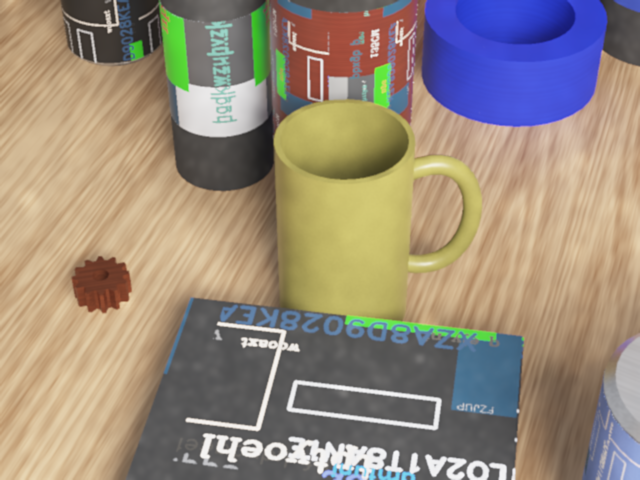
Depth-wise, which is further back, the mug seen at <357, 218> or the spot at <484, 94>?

The spot at <484, 94>.

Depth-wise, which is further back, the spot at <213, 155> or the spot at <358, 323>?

The spot at <213, 155>.

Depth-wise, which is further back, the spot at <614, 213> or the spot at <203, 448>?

The spot at <614, 213>.

